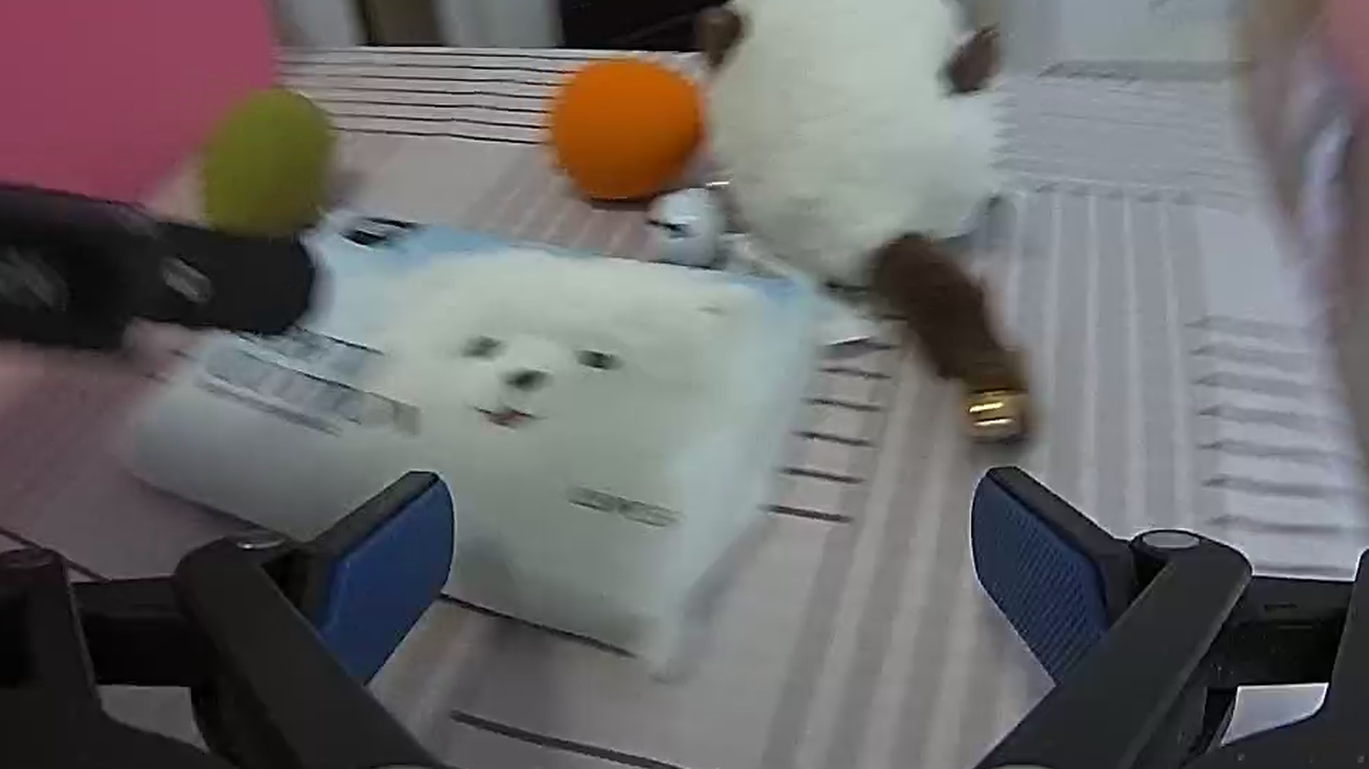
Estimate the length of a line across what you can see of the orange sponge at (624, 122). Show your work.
True size ≈ 4.0 cm
Opposite edges: (624, 55), (624, 206)
Size in the image = 206 - 55 = 151 px
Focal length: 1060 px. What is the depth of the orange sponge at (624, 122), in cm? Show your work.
Depth = focal length * true size / size in the image = 1060 * 4.0 / 151 = 28.1 cm
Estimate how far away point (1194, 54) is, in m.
1.058
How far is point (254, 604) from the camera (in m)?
0.082
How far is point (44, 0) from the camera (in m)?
0.268
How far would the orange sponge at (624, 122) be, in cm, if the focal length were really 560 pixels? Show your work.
Depth = focal length * true size / size in the image = 560 * 4.0 / 151 = 14.8 cm
